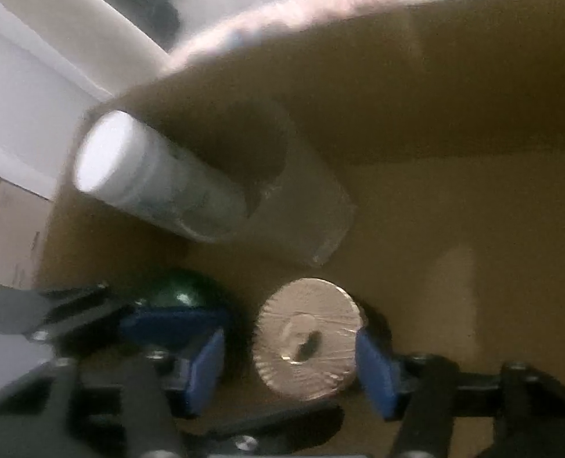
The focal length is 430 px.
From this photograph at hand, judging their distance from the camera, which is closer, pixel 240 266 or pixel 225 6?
pixel 240 266

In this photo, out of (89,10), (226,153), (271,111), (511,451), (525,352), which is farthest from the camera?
(89,10)

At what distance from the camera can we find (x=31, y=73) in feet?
3.01

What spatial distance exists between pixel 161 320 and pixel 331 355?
90mm

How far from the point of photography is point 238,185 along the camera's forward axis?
0.30 metres

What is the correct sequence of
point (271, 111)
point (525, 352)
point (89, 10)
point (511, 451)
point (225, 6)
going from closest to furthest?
point (511, 451) → point (525, 352) → point (271, 111) → point (89, 10) → point (225, 6)

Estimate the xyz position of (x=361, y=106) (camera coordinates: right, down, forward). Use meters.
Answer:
(0.039, -0.061, 0.206)

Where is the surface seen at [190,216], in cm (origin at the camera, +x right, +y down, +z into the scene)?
(-5.8, -0.8, 26.8)

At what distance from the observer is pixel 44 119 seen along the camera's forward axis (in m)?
0.97

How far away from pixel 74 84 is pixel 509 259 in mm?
1142

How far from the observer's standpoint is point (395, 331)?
221 mm

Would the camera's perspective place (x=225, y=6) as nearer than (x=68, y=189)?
No

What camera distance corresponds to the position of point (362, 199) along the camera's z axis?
253 mm

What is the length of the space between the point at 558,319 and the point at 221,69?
0.669ft

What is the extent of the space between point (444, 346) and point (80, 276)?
22.3 centimetres

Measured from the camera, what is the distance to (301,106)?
0.704 ft

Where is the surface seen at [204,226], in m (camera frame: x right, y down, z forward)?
(-0.051, -0.001, 0.278)

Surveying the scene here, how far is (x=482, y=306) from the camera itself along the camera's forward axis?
0.645 feet

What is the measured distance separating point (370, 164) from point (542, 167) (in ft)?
0.34

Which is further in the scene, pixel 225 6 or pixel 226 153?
pixel 225 6

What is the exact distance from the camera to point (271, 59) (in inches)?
7.35

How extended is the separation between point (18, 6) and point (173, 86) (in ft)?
2.71

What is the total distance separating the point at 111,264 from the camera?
278 mm
